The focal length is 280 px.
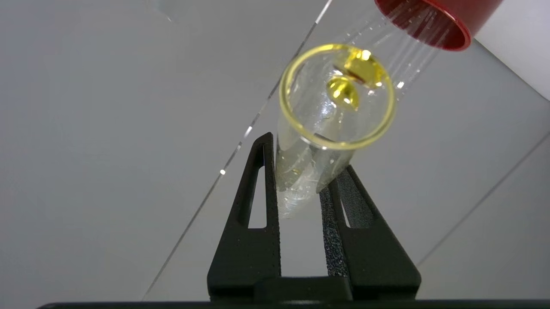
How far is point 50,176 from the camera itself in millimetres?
459

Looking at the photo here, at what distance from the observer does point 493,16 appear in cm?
31.9

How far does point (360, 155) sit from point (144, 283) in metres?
0.485

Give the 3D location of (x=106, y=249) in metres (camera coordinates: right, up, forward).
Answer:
(-0.312, -0.182, 0.517)

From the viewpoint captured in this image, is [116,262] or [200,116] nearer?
[200,116]

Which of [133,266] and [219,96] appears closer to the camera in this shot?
[219,96]

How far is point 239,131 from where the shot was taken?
1.434 ft

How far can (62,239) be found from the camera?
0.508 meters

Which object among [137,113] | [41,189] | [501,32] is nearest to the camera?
[501,32]

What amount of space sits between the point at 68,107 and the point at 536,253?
0.869m

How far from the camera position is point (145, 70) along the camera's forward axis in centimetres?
39.6

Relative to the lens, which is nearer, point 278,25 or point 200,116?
point 278,25

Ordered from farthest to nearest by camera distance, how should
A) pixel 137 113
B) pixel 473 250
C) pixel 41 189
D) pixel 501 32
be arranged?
pixel 473 250 > pixel 41 189 > pixel 137 113 > pixel 501 32

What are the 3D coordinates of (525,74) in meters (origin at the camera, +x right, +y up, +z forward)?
(0.365, 0.112, 0.396)

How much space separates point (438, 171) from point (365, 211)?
45.8cm

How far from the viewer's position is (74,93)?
1.332 feet

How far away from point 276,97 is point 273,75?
32 mm

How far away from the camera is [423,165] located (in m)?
0.464

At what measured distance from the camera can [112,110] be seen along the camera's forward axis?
0.418m

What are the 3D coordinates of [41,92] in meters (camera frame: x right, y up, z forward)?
(-0.340, 0.088, 0.404)

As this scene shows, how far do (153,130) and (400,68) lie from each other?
0.387 m

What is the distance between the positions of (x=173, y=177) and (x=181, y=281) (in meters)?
0.228

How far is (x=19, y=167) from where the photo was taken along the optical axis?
449 mm
